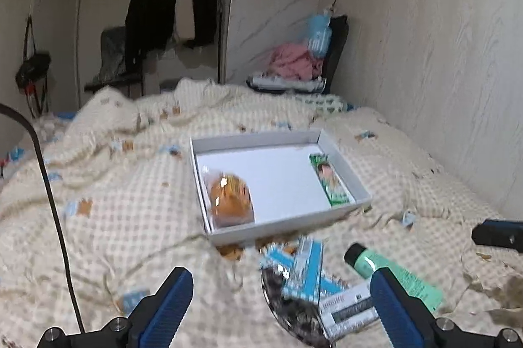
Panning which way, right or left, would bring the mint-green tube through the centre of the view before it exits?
right

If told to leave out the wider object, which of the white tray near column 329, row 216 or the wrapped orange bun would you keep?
the wrapped orange bun

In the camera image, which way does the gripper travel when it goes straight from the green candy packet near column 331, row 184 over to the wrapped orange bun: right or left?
left

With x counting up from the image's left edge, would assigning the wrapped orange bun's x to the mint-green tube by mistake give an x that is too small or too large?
too small

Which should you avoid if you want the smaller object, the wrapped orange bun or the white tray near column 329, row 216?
the white tray

